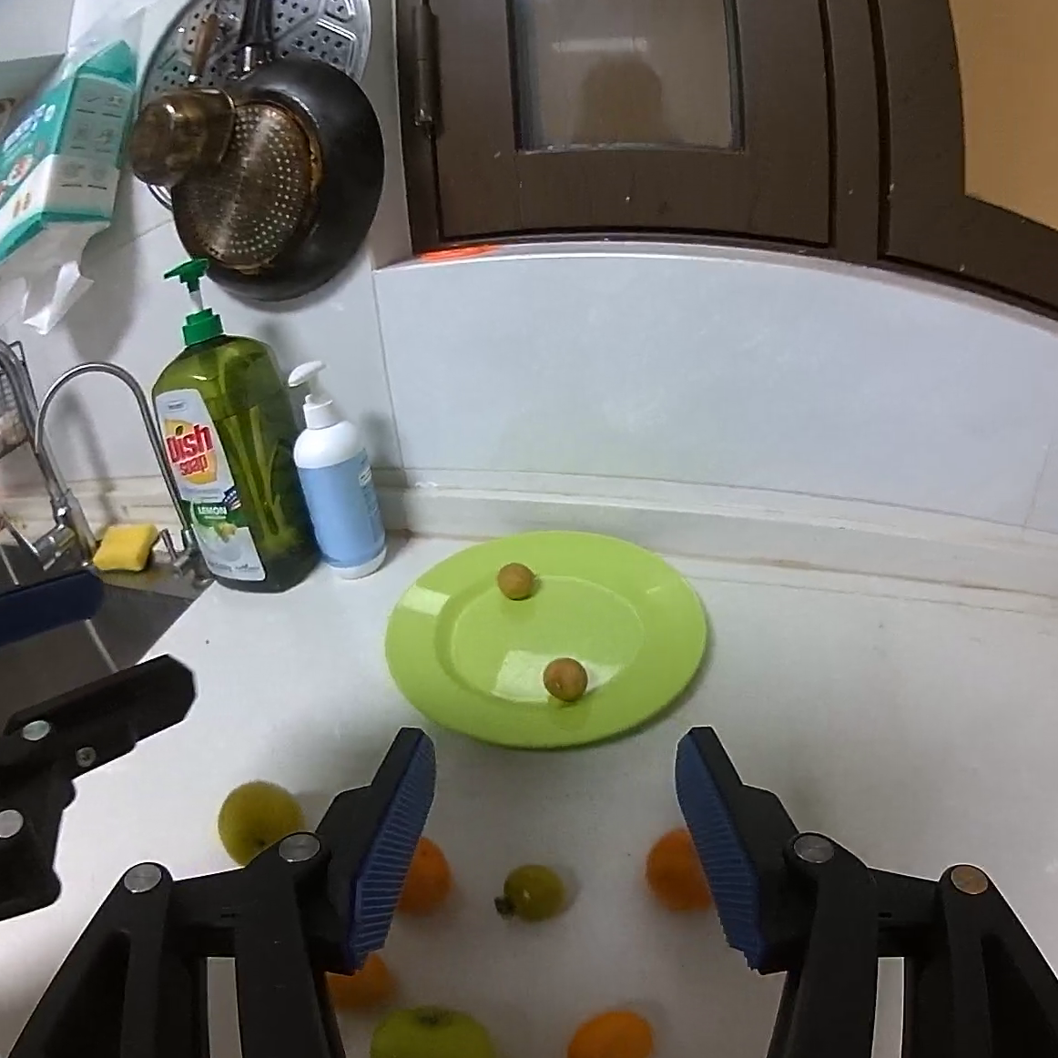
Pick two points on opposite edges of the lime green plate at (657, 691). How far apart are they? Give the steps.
Physical size ≈ 21.7 cm
Edges: (384, 640), (708, 640)
Size in pixels = 708 - 384 = 324 px
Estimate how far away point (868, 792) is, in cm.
27.2
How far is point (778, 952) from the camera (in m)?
0.062
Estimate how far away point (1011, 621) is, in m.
0.374
